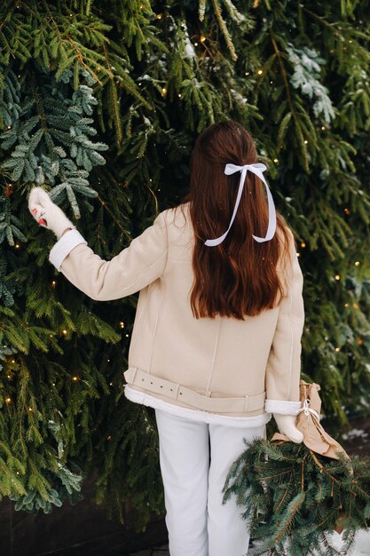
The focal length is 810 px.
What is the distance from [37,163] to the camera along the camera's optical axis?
3.00 m

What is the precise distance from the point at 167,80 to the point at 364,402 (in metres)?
2.33

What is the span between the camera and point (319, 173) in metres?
4.18

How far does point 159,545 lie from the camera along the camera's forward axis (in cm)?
422

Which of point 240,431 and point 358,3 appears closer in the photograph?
point 240,431

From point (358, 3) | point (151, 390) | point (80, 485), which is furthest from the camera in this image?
point (358, 3)

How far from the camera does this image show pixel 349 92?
4102 millimetres

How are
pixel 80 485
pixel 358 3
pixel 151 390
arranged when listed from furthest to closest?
pixel 358 3 > pixel 80 485 > pixel 151 390

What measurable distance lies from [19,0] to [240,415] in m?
1.75

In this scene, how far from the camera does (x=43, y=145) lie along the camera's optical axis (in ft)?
9.99

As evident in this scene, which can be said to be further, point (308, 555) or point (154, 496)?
point (154, 496)

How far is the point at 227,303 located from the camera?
2787 millimetres

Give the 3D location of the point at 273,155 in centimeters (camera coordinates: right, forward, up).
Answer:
(42, 380, 57)

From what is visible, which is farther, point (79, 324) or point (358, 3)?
point (358, 3)

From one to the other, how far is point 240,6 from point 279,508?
228 centimetres

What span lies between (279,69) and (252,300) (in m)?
1.58

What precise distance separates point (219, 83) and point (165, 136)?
358mm

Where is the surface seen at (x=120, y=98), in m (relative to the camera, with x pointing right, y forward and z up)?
(-0.26, 3.30, 0.73)

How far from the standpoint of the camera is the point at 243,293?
109 inches

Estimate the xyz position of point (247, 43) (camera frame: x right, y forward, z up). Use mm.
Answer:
(297, 3861, 1117)

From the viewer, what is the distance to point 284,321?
2.94m

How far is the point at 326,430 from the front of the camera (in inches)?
181

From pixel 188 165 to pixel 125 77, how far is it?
66 cm
